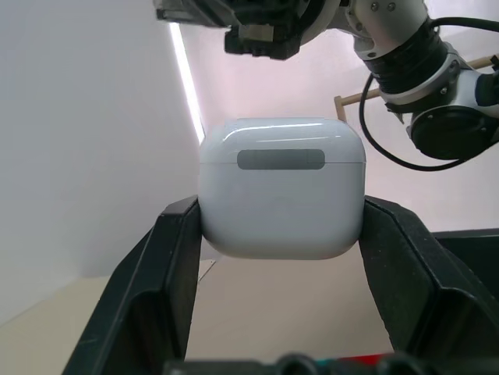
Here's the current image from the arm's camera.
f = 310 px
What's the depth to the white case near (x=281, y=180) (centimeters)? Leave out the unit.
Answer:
8.6
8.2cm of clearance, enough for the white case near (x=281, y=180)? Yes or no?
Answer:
Yes
